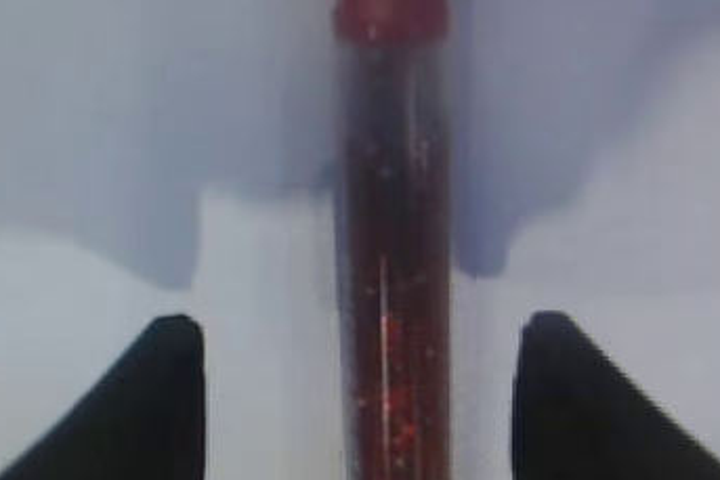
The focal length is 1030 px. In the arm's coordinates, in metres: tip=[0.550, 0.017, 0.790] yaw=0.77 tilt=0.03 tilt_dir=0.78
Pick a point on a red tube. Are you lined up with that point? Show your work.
Red tube: pixel (391, 22)
Where the gripper would land: (356, 304)
Gap right in the image ~ 0.003 m
Gap up in the image ~ 0.039 m
Image right, in the arm's axes = (cos(yaw), sin(yaw)) = (cos(0.77), sin(0.77)) = (0.718, 0.696)
Image up, in the arm's axes = (-sin(yaw), cos(yaw)) = (-0.696, 0.718)
Move = gap right * image right + gap up * image up = 0.003 * (0.718, 0.696) + 0.039 * (-0.696, 0.718) = (-0.025, 0.030) m
Goal = tip + move = (0.550, 0.017) + (-0.025, 0.030) = (0.525, 0.047) m
Distance to move = sqrt((-0.025)**2 + 0.030**2) = 0.039 m
Lined up (within 0.02 m)? 0.039 >= 0.02, so no
